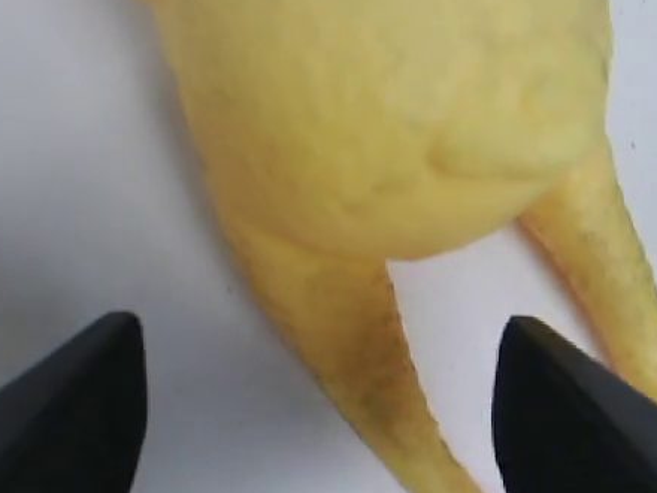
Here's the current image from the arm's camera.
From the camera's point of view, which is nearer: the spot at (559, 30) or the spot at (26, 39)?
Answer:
the spot at (559, 30)
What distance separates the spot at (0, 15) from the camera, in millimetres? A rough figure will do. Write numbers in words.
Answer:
one hundred sixty-seven millimetres
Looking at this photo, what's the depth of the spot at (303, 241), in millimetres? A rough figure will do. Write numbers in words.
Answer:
one hundred thirty-one millimetres
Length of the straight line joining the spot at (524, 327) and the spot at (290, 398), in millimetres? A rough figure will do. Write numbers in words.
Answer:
seventy-four millimetres
